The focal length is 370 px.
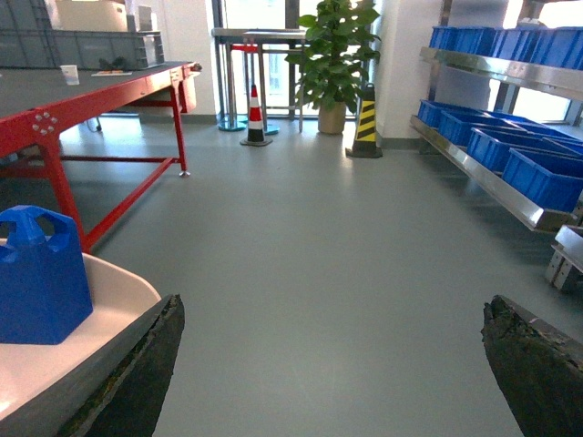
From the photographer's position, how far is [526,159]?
1.867 meters

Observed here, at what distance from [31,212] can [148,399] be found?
0.238 m

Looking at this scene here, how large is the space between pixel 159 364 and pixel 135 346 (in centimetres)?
1.2

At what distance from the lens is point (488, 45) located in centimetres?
224.6

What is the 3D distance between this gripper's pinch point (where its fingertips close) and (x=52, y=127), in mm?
1628

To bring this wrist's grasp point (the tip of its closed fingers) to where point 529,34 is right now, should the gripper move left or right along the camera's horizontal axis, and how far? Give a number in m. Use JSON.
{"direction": "right", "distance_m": 1.156}

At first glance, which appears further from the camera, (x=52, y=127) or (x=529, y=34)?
(x=529, y=34)

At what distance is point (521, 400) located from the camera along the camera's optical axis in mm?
81

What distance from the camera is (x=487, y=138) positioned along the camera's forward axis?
7.417 ft

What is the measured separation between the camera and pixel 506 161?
7.039ft

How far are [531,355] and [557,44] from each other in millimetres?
2083

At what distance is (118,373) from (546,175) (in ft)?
6.725

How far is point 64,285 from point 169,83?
265.2cm

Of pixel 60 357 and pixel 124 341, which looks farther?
pixel 60 357

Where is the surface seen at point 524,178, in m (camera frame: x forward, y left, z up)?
(1.886, -1.182, 0.243)

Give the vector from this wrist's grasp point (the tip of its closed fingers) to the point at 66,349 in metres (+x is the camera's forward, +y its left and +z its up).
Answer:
(0.145, 0.167, -0.062)

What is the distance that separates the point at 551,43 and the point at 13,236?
214.8cm

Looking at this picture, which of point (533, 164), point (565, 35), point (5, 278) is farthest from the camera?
point (533, 164)

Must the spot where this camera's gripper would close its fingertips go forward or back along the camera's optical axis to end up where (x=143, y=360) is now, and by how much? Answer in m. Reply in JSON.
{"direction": "back", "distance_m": 0.024}

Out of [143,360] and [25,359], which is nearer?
[143,360]

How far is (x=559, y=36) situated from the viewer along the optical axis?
5.290 ft

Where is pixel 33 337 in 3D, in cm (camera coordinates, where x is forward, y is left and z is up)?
(24.8, 18.3, -7.8)

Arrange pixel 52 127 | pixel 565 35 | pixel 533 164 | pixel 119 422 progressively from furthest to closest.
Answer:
pixel 533 164
pixel 565 35
pixel 52 127
pixel 119 422

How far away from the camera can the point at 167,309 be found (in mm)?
90

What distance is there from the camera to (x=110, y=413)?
6.8 cm

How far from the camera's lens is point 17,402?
198mm

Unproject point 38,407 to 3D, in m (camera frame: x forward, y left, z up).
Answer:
(0.062, 0.045, -0.032)
